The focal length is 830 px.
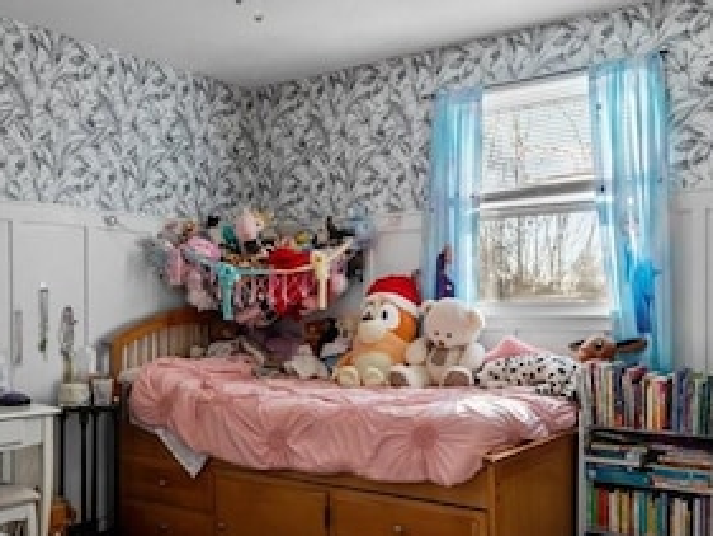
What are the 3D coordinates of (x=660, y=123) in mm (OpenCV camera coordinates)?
(1292, -608, 3788)

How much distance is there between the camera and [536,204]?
13.7 feet

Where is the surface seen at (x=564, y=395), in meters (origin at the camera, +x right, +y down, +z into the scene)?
(0.88, 0.56, 3.65)

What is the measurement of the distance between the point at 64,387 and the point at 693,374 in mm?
2756

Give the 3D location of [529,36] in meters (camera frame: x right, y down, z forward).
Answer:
(0.81, -1.10, 4.21)

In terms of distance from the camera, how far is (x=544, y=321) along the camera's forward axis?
13.4ft

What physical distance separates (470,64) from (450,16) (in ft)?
1.48

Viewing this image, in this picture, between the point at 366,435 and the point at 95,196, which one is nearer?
the point at 366,435

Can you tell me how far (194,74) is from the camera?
4.80 m

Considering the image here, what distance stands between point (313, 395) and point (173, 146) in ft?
6.08

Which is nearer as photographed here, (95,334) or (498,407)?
(498,407)

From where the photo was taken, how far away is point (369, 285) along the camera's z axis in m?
4.54

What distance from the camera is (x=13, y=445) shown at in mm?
3277

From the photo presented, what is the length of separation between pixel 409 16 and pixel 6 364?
7.93 feet

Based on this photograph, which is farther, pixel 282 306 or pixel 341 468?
pixel 282 306

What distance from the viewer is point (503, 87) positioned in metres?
4.26

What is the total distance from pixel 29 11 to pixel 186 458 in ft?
6.99

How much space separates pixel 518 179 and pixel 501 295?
582 millimetres

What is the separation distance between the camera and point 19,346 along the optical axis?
3.76 metres

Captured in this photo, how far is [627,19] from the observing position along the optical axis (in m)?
3.94

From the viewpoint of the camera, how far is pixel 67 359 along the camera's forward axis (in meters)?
3.95
